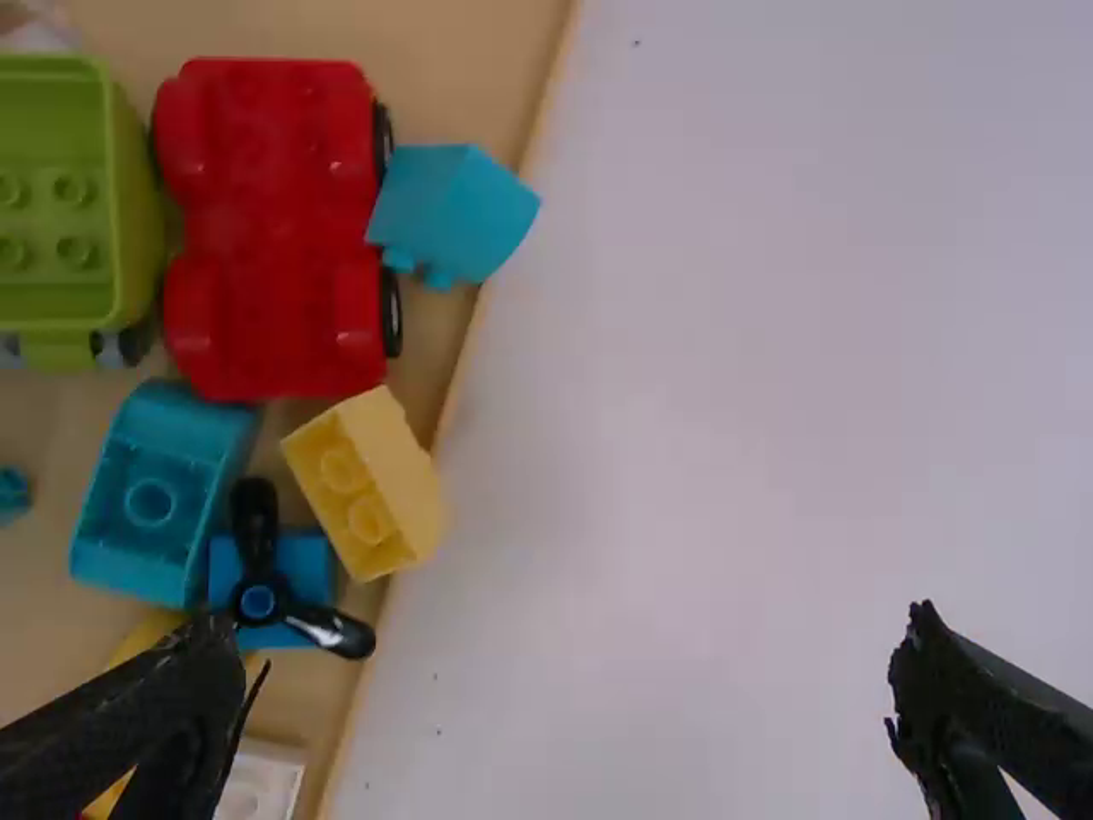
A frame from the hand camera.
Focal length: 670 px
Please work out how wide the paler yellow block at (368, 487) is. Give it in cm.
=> My estimate is 3.8 cm.
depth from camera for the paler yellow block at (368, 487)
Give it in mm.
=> 187 mm, roughly.
